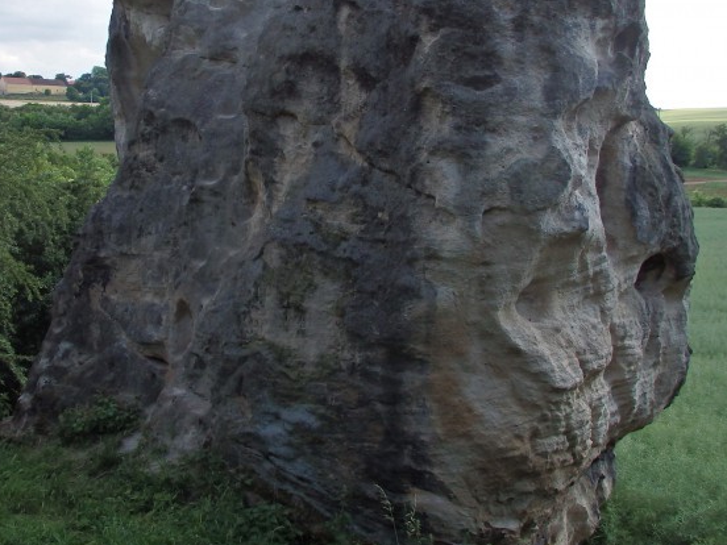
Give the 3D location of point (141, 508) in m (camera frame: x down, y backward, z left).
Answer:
(1.54, -6.50, 1.45)

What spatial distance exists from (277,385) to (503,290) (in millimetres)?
1595

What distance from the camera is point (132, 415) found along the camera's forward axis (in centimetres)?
772

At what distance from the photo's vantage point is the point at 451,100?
5.56m

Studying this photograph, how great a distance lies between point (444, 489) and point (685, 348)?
290cm

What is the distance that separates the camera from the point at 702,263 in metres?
26.8

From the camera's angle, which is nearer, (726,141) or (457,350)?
(457,350)

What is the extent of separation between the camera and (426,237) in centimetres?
557

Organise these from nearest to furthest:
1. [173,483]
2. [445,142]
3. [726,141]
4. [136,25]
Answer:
[445,142] < [173,483] < [136,25] < [726,141]

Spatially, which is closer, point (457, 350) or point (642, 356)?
point (457, 350)

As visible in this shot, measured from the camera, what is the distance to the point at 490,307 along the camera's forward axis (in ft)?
18.3

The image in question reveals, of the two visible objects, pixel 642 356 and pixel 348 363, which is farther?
pixel 642 356

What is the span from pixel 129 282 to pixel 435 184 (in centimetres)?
363

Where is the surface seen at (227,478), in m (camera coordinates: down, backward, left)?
(1.33, -6.43, 0.88)

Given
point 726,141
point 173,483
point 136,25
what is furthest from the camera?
point 726,141

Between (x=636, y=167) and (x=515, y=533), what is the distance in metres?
2.69

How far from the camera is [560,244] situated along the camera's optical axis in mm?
5755

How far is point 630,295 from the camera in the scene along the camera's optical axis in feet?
22.8

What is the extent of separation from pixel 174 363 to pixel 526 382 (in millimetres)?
3217

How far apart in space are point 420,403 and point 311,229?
1305mm

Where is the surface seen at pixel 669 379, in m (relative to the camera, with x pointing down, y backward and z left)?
(0.81, -7.55, -2.32)

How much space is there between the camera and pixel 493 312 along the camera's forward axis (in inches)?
219

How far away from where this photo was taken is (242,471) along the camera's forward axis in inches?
251
